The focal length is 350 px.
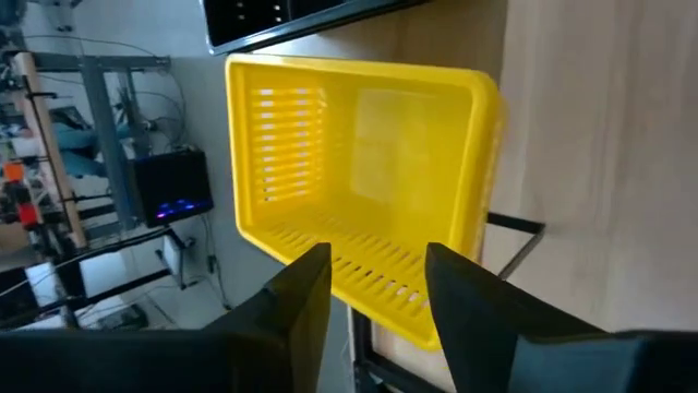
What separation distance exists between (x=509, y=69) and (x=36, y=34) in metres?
3.629

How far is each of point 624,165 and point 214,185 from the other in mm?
2246

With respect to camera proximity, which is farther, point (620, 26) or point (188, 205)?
point (188, 205)

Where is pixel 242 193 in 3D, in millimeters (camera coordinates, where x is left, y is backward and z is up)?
(91, -297, 4)

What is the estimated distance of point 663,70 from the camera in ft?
0.769

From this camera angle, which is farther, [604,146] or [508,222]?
[508,222]

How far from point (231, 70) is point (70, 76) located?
9.503 feet

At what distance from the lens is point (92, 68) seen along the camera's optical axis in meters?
2.172

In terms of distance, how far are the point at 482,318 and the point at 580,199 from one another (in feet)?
0.905

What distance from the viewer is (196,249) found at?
2597 millimetres

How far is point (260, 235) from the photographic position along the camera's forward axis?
0.296 metres

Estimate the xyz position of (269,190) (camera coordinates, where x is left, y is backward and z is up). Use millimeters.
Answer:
(72, -311, 7)

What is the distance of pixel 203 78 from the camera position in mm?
2040

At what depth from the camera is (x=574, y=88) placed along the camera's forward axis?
0.893ft

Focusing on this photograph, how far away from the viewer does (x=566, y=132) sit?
283 mm

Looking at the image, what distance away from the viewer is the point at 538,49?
28.2 cm

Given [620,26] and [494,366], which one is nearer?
[494,366]

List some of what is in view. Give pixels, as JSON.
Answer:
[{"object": "yellow basket", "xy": [360, 187]}]
